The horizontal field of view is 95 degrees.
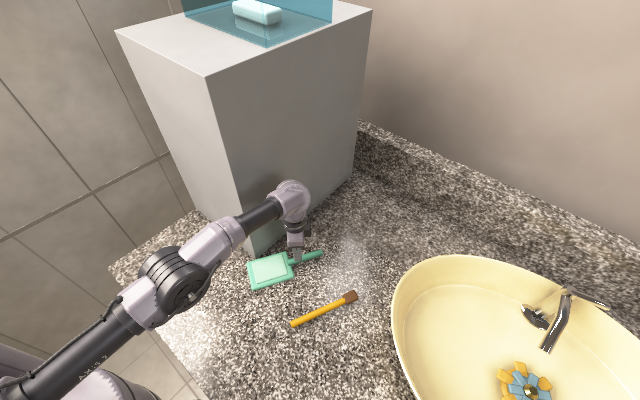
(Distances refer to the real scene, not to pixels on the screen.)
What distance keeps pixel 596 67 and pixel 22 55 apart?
1726mm

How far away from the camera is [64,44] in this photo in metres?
0.965

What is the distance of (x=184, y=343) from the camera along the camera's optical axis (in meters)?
0.809

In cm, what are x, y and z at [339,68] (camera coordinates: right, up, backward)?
(5.5, 37.0, -82.1)

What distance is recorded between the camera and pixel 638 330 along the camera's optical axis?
33.51 inches

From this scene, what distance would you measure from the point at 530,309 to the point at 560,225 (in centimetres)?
26.3

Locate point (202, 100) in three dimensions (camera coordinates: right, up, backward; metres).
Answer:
(-0.233, 0.197, -0.579)

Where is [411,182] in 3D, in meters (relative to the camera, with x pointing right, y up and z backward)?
(0.358, 0.068, -1.140)

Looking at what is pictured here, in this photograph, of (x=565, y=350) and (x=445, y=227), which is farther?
(x=445, y=227)

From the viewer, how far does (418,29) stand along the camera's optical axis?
3.607 ft

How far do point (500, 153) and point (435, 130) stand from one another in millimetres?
273

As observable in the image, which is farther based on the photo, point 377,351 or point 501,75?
point 501,75

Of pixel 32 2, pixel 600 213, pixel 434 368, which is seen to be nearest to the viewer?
pixel 434 368

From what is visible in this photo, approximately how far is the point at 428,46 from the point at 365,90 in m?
0.360

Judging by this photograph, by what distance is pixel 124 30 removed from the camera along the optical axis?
2.193 ft

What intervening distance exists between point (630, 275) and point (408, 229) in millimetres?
609

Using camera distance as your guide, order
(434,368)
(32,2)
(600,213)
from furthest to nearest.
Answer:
(600,213) → (32,2) → (434,368)

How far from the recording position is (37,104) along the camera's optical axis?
0.987m

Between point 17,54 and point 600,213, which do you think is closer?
point 17,54

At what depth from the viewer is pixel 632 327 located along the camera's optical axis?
0.857 meters

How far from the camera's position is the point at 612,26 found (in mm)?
781

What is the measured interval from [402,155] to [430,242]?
1.097 feet

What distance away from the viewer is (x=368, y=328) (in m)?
0.843
